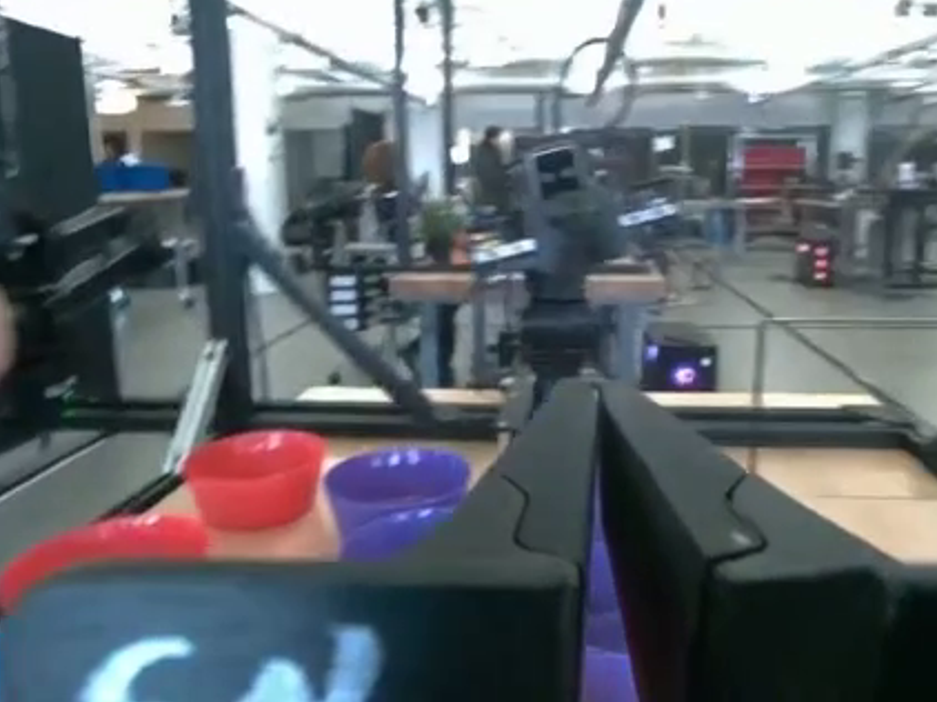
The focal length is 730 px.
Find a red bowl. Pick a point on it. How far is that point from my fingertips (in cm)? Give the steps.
Where the fingertips would meet: at (608, 433), depth ~ 10.9 cm
Red bowl: at (269, 500), depth ~ 69.1 cm
Forward = object depth - fingertip depth = 69.1 - 10.9 = 58.2 cm
Right of the fingertips ~ -26.6 cm
Down from the fingertips ~ 16.4 cm
Total distance = sqrt(forward**2 + right**2 + down**2) = sqrt(58.2**2 + (-26.6)**2 + 16.4**2) = 66.1 cm
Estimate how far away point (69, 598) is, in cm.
3.6
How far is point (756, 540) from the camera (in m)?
0.06
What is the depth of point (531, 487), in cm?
7.1
